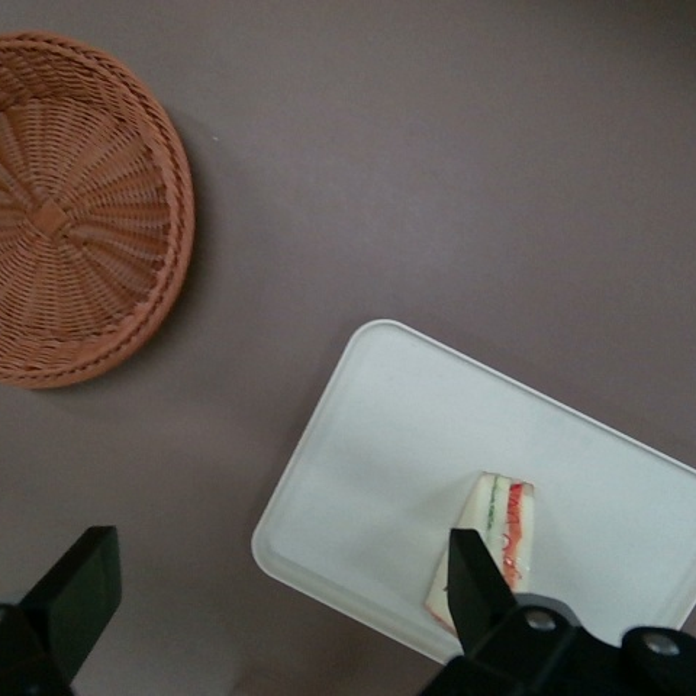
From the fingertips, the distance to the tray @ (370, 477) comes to 0.36m.
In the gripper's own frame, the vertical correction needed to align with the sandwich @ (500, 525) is 0.14m down.
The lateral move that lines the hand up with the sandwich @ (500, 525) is 0.16m to the right.
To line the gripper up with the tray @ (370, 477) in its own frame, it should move 0.05m to the right and 0.12m down.
